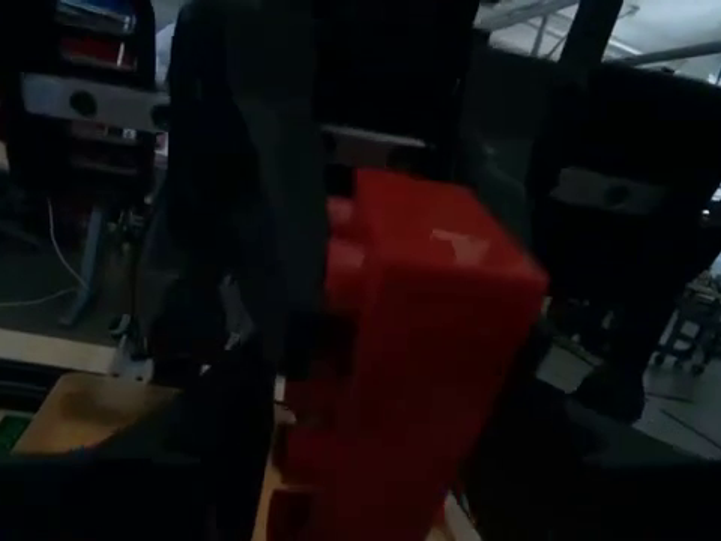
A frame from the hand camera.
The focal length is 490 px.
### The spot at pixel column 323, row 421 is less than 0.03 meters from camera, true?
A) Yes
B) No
B

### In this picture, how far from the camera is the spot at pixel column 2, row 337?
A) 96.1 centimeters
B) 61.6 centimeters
B

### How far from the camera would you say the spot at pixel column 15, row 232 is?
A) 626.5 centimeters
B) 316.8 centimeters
B

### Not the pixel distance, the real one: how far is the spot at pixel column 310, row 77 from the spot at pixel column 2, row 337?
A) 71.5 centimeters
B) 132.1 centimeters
A

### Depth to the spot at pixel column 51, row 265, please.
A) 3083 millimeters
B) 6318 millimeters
A

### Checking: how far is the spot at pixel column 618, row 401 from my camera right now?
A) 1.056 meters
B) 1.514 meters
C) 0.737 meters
C

